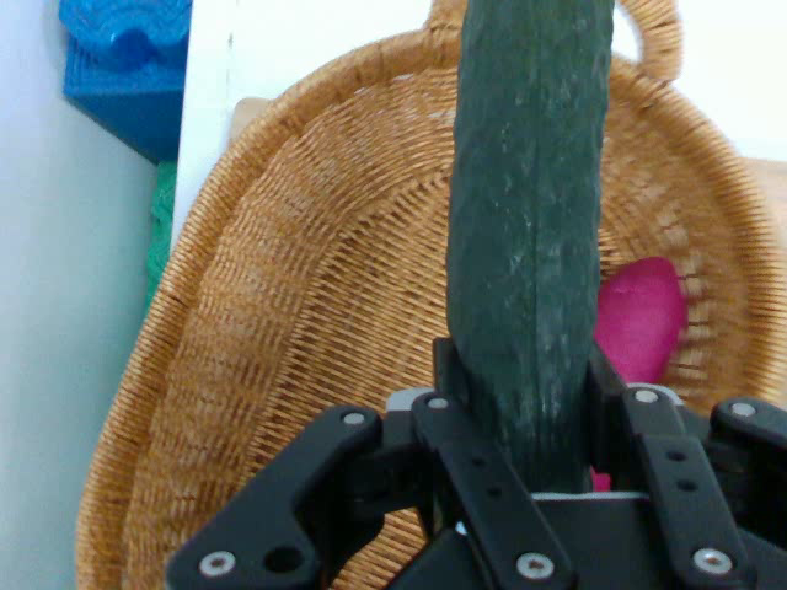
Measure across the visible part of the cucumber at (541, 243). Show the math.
Actual size ≈ 3.3 cm
Edges: (449, 238), (596, 246)
Size in pixels = √((596 - 449)² + (246 - 238)²) = 147 px
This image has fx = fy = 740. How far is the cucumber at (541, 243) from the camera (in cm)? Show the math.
Depth = focal length × actual size / size in pixels = 740 × 3.3 / 147 = 16.6 cm
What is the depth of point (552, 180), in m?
0.161
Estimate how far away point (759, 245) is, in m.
0.305
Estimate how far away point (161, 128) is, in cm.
62.8
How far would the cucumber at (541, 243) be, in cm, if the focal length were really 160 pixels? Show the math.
Depth = focal length × actual size / size in pixels = 160 × 3.3 / 147 = 3.6 cm
